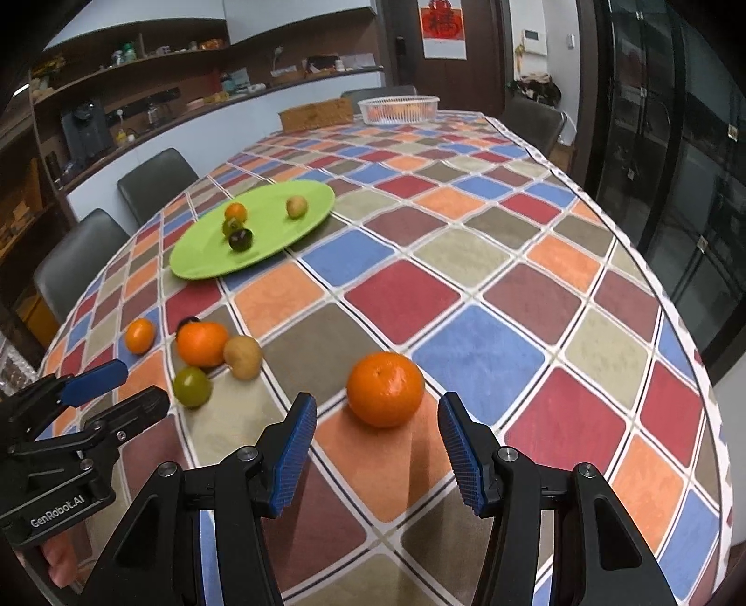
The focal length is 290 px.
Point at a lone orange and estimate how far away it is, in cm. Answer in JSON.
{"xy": [385, 389], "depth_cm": 13.0}
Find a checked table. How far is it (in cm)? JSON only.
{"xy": [512, 289], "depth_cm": 20.5}
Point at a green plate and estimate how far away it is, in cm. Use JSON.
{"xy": [280, 242], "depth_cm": 25.5}
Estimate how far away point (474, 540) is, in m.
0.10
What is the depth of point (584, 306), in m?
0.18
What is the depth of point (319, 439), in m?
0.15
